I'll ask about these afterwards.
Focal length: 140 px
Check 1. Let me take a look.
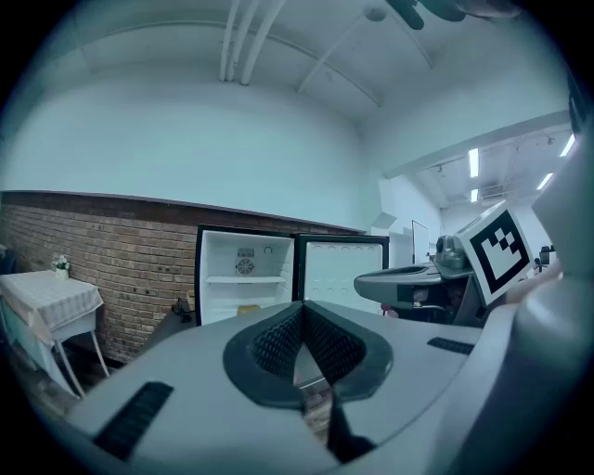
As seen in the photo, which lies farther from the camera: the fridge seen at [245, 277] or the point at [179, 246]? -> The point at [179, 246].
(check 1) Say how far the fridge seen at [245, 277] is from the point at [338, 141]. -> 188.5 cm.
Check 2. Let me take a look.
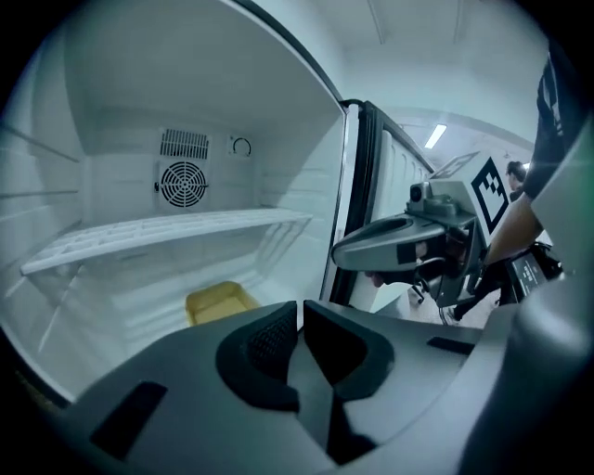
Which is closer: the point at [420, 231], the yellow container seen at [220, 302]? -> The point at [420, 231].
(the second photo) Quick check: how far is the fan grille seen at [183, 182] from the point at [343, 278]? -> 35.3 cm.
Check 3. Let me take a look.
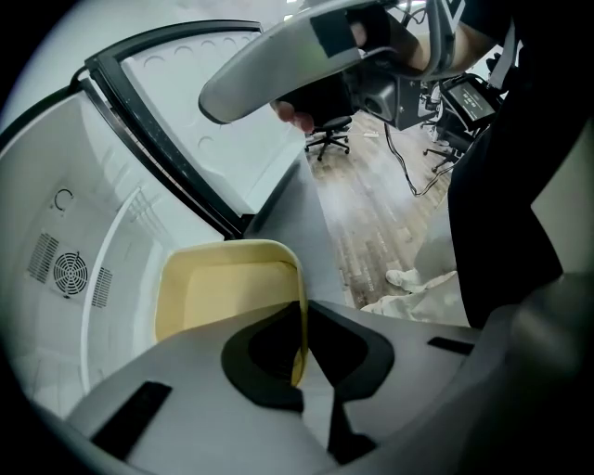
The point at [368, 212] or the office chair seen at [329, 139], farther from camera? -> The office chair seen at [329, 139].
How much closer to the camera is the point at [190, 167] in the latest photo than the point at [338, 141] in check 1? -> 139.0 cm.
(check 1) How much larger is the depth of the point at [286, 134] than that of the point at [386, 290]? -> 105.7 cm.
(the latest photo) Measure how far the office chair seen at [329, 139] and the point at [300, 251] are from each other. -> 212.7 cm.
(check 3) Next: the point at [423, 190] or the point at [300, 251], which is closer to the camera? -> The point at [300, 251].
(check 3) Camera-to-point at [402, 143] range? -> 174.9 cm.
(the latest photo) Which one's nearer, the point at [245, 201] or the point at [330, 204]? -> The point at [245, 201].
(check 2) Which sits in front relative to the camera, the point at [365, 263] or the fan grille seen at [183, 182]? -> The point at [365, 263].
